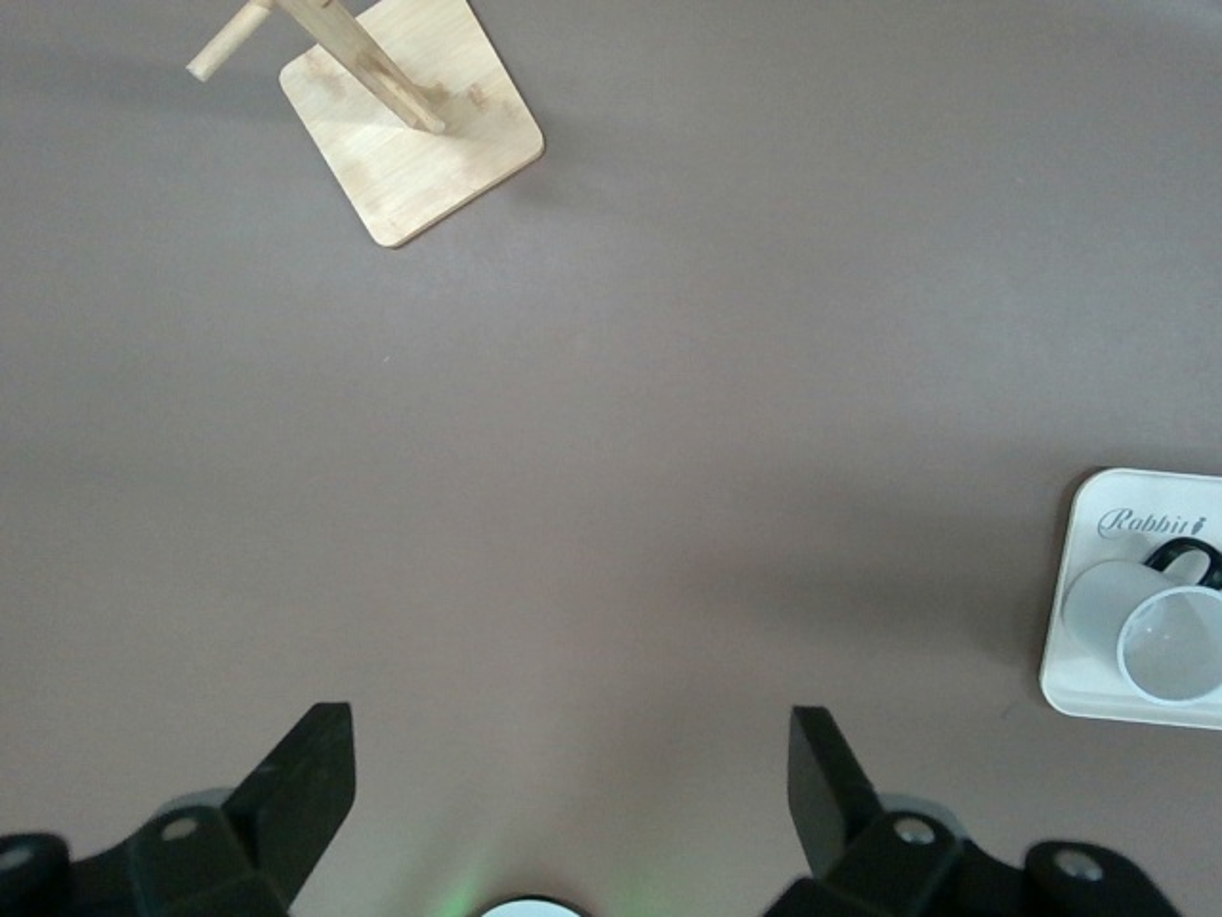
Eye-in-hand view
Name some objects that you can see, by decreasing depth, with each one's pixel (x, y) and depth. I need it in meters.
white rectangular tray: [1116, 514]; 0.622 m
white mug: [1161, 635]; 0.588 m
wooden mug rack: [411, 106]; 0.470 m

